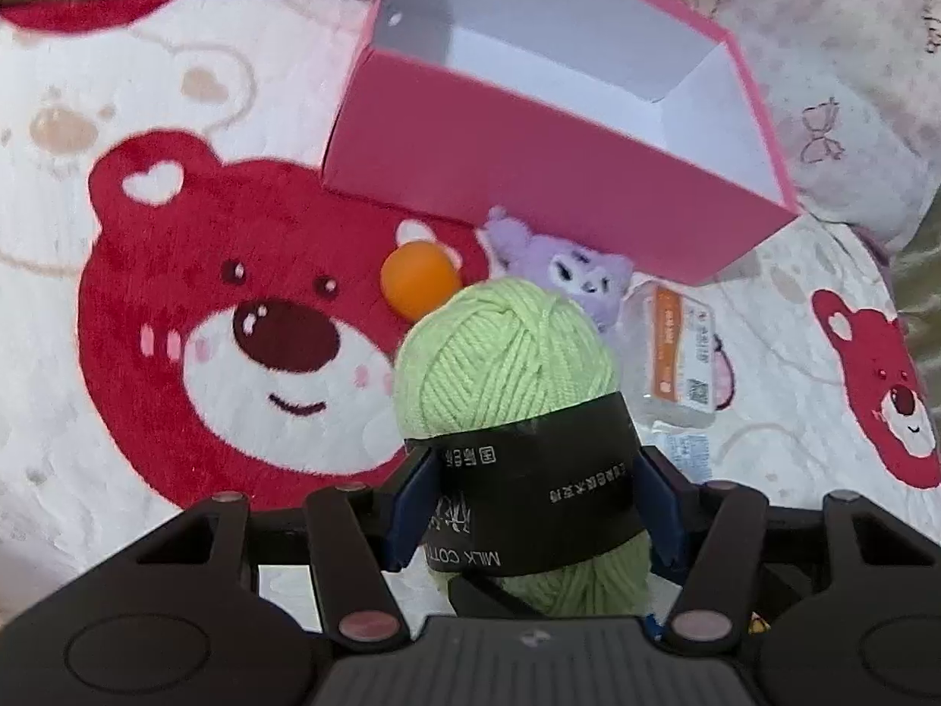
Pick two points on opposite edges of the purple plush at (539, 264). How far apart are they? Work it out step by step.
True span ≈ 8.8 cm
Edges: (490, 245), (622, 297)
Span in the image = √((622 − 490)² + (297 − 245)²) = 142 px
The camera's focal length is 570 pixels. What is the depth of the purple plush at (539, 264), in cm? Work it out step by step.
Depth = focal length × true span / span in the image = 570 × 8.8 / 142 = 35.3 cm
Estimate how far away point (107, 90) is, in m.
0.26
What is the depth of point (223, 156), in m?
0.28
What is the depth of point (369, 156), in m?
0.28
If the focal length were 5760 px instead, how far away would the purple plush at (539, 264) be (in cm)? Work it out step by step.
Depth = focal length × true span / span in the image = 5760 × 8.8 / 142 = 357.0 cm
